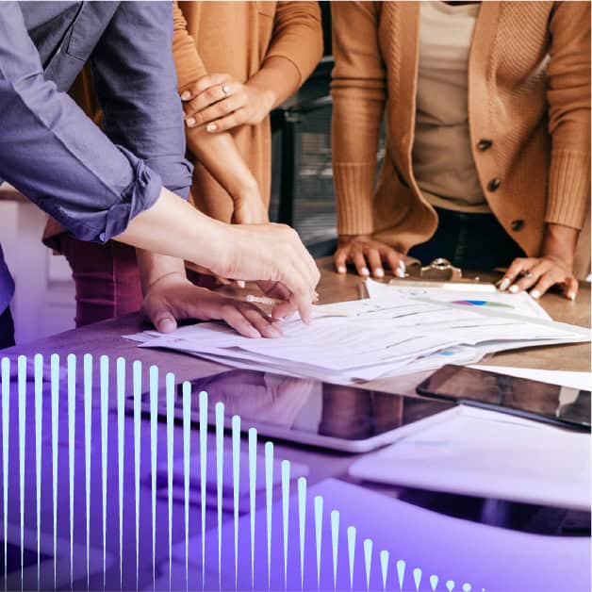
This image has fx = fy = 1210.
what depth is the tablet @ 307,409 at
No need to be exact. Use a full sentence.
=> The tablet @ 307,409 is at a depth of 95 centimetres.
What would the tablet @ 307,409 measure tip to tip? No need to be exact. Use a full sentence.
=> The length of the tablet @ 307,409 is about 24 centimetres.
